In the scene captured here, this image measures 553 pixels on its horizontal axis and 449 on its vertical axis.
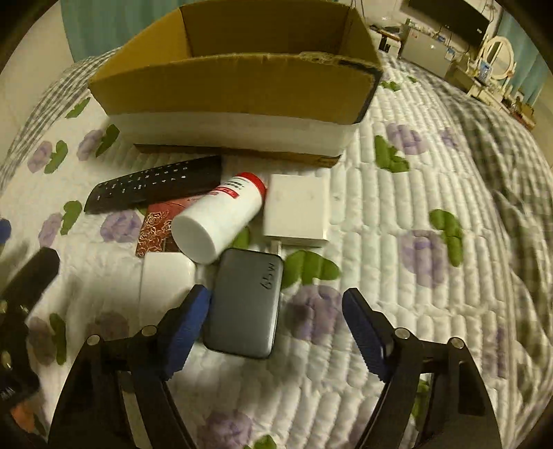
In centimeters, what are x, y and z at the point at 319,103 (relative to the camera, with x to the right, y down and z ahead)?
(2.6, -7.9, 11.1)

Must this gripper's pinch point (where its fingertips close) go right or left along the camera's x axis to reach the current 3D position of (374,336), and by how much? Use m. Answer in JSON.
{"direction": "right", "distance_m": 0.038}

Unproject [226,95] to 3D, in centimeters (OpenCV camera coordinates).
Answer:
(-3.1, -8.5, 10.9)

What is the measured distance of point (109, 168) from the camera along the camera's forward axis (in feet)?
0.580

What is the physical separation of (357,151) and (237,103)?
128 mm

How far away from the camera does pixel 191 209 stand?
12.0cm

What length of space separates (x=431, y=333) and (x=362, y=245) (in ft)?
0.295

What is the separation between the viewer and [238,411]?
10.7cm

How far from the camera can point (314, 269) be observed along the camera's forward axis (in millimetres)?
157

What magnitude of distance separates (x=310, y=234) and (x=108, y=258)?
169 millimetres

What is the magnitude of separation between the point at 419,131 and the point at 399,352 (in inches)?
9.02

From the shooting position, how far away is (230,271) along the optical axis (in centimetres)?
12.6

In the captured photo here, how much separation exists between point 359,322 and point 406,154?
16.9 cm

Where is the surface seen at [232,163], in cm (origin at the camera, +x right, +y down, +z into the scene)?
(-4.1, -6.3, 18.5)

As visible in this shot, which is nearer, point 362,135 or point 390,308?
point 390,308

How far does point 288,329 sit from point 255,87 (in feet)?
0.515

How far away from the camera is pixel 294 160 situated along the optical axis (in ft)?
0.603

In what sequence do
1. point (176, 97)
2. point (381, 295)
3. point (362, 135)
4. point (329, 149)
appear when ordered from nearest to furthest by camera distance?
1. point (176, 97)
2. point (381, 295)
3. point (329, 149)
4. point (362, 135)

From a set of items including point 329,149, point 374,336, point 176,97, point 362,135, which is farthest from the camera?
point 362,135

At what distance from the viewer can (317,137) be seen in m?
0.145

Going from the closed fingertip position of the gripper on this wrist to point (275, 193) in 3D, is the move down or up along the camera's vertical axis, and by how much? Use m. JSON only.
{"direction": "up", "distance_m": 0.066}

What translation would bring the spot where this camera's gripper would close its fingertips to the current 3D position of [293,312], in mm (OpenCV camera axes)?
(11, 20, 14)

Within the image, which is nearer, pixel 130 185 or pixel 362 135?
pixel 130 185

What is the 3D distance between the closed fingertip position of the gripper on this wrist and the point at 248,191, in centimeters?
7.2

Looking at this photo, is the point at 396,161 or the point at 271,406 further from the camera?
the point at 396,161

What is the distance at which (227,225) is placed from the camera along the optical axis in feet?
0.417

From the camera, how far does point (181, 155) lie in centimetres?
19.0
